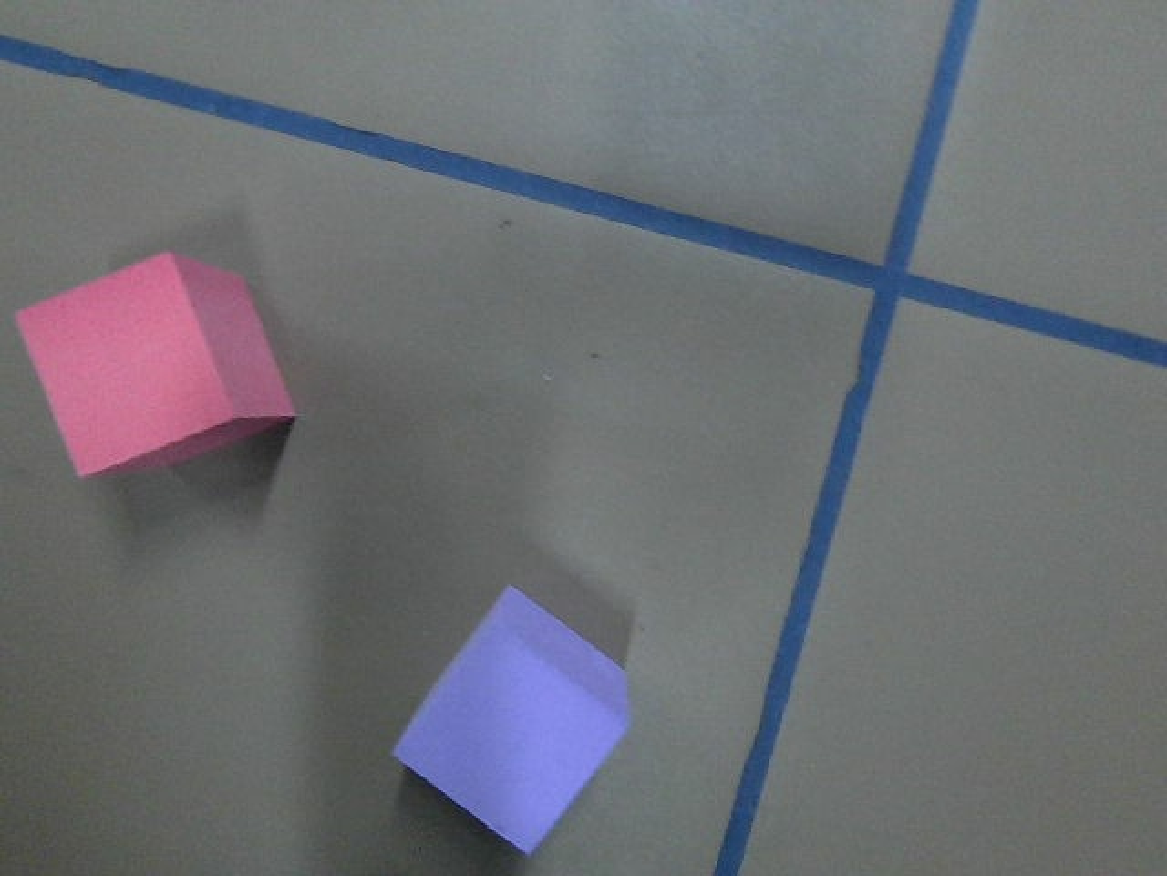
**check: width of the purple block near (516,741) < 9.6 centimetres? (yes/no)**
yes

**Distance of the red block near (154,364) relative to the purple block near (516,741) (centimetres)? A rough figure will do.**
about 18 centimetres

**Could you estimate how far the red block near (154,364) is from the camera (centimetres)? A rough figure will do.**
about 29 centimetres

